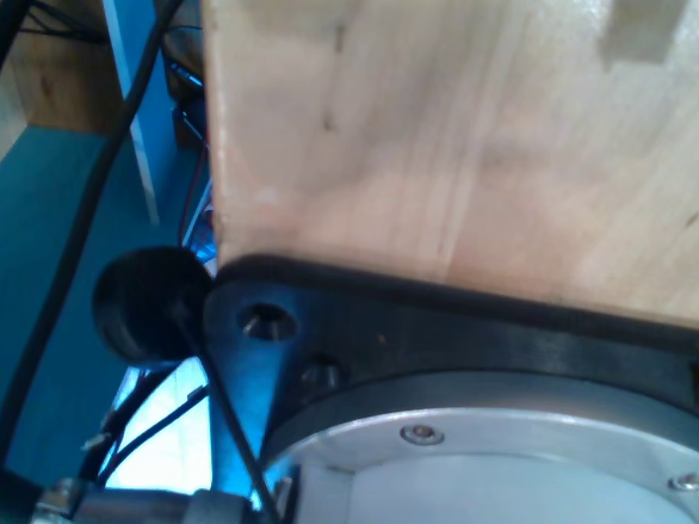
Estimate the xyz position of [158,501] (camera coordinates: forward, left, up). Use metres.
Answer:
(0.157, 0.041, -0.051)

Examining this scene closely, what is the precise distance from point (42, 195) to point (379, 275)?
2.858ft

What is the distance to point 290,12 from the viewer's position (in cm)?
9.3

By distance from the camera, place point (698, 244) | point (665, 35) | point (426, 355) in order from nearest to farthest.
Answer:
point (665, 35) < point (698, 244) < point (426, 355)

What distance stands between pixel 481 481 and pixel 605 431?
0.03 metres

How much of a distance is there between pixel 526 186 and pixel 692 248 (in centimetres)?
2.8

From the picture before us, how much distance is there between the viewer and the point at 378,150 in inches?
4.20

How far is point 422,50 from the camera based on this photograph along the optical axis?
0.311 feet

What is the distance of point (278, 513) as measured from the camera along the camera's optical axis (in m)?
0.15

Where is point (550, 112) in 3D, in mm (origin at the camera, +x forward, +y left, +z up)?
(99, -27, 20)

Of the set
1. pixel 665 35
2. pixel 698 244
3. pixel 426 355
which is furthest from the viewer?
pixel 426 355

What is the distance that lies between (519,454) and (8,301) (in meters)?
0.80

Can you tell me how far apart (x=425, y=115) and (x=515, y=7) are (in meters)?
0.02

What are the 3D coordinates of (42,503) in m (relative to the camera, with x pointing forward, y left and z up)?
(0.140, 0.059, -0.046)

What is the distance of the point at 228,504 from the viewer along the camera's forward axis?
15.1 cm

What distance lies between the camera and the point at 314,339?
13.2cm

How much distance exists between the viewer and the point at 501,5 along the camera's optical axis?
0.09 metres

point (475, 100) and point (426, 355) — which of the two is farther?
point (426, 355)

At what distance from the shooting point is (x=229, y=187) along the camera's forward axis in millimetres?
116

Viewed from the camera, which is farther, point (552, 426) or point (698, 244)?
point (552, 426)

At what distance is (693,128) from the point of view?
9.7cm
